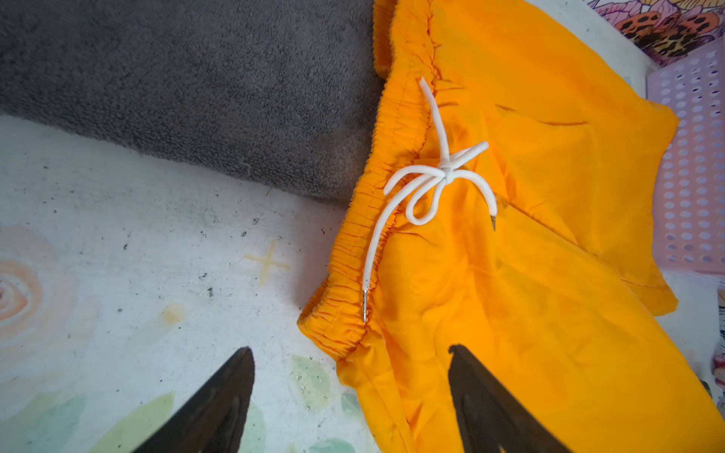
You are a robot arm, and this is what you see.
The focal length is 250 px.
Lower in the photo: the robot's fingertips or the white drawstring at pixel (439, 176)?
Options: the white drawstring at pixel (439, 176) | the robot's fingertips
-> the robot's fingertips
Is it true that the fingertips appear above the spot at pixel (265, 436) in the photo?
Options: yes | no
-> yes
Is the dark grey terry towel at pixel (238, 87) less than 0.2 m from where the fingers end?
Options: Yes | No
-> Yes
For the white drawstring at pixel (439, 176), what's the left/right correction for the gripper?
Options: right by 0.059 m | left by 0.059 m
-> right by 0.059 m
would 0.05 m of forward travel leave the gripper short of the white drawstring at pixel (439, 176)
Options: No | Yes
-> Yes
